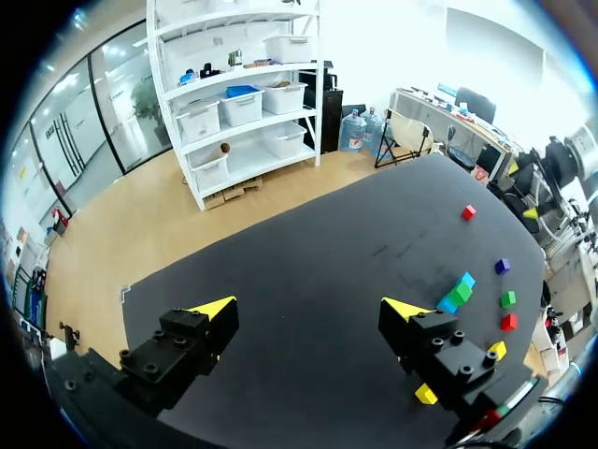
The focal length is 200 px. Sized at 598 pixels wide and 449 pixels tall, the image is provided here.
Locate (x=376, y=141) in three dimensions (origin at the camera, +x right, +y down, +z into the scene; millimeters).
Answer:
(723, -921, 1856)

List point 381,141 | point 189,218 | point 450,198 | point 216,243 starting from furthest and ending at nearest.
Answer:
point 381,141 → point 189,218 → point 450,198 → point 216,243

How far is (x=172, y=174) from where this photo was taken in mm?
1777

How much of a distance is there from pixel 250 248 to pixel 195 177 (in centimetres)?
125.7

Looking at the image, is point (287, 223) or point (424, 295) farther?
point (287, 223)

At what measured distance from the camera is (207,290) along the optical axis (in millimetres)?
304

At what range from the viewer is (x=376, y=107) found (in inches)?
83.23

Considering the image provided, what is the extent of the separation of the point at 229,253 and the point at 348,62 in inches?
87.19

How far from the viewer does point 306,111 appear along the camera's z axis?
1339 mm

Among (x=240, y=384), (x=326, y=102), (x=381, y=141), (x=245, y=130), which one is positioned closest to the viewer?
(x=240, y=384)

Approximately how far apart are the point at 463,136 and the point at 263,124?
2.604 m

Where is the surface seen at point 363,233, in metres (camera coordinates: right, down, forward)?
(0.114, 0.010, 0.391)

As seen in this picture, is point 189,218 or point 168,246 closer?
point 168,246

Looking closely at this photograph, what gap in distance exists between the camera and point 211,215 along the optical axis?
4.552 ft

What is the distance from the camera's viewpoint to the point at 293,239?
0.378m

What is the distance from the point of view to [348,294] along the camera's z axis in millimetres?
309

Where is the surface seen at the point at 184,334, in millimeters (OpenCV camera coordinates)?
(-52, 45, 62)

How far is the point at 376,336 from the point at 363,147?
217.5 centimetres

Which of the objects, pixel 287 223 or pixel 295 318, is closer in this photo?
pixel 295 318

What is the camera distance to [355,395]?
0.202m

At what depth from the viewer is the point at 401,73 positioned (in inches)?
70.75

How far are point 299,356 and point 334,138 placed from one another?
6.518ft

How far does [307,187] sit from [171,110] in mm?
1361
